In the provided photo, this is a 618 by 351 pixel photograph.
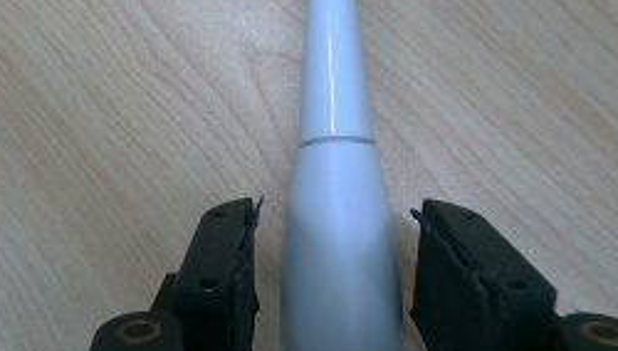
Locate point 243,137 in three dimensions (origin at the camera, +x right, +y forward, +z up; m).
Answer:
(-0.015, 0.124, 0.009)

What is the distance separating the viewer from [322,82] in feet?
0.34

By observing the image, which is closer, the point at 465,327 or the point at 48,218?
the point at 465,327

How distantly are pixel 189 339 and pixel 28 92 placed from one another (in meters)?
0.09

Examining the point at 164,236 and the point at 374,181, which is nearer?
the point at 374,181

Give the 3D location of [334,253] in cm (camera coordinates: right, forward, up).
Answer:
(0.4, 8.5, -1.2)

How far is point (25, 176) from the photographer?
123 mm

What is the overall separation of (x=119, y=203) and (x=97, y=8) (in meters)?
0.05

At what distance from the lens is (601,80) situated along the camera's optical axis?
125mm

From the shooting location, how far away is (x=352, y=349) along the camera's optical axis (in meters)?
0.08

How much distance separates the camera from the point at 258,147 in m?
0.12

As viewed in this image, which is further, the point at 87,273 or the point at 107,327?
the point at 87,273

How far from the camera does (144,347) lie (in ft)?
0.21

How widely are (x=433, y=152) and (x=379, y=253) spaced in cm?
4.4

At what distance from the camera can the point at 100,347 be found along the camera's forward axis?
6.3cm

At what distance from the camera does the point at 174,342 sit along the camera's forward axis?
0.07 meters

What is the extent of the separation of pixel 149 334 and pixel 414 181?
0.07m

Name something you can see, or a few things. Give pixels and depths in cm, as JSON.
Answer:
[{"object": "toothbrush", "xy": [337, 218], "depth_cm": 8.6}]
